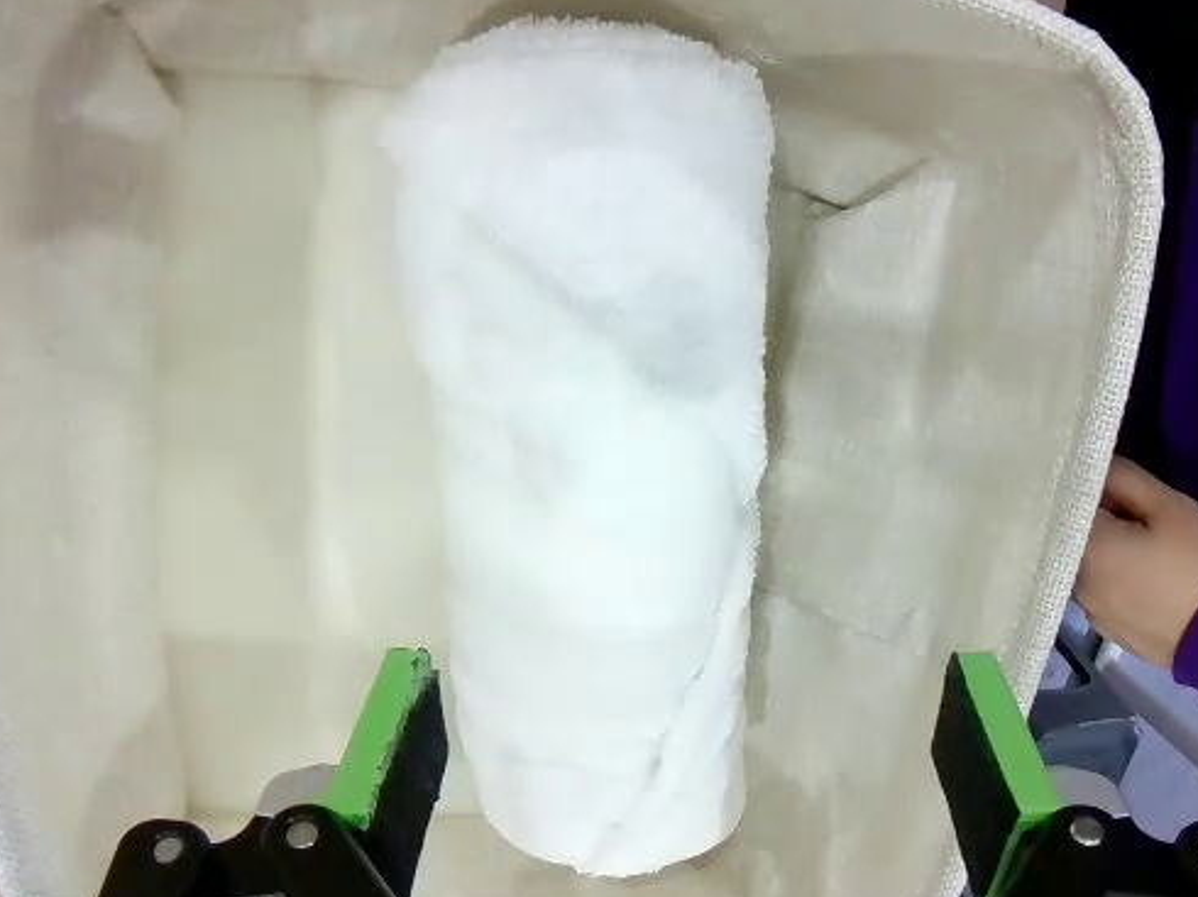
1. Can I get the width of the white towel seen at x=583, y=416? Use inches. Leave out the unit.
2.9
